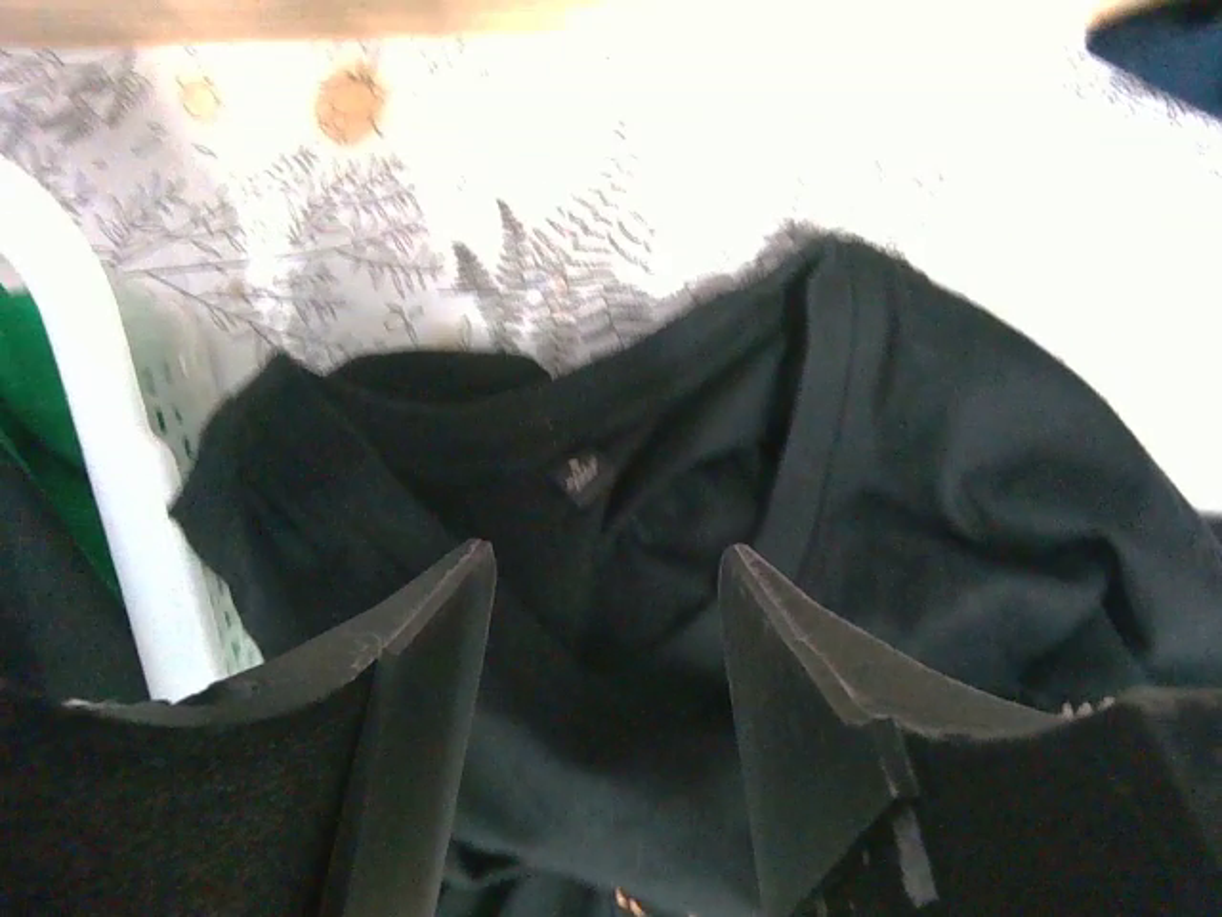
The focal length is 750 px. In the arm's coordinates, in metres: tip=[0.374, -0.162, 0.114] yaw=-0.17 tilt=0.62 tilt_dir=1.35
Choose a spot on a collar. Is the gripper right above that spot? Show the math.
Collar: at (571, 469)
Spot straight below the gripper: (594, 477)
Error right in the image ≈ -0.006 m
Error up in the image ≈ 0.002 m
Image right, in the arm's axes = (cos(yaw), sin(yaw)) = (cos(-0.17), sin(-0.17)) = (0.986, -0.169)
Image up, in the arm's axes = (-sin(yaw), cos(yaw)) = (0.169, 0.986)
Move = error right × image right + error up × image up = -0.006 × (0.986, -0.169) + 0.002 × (0.169, 0.986) = (-0.006, 0.003) m
Target = tip + move = (0.374, -0.162) + (-0.006, 0.003) = (0.368, -0.159) m
Distance to move = √((-0.006)² + 0.003²) = 0.007 m
Lined up (within 0.02 m)? 0.007 < 0.02, so yes
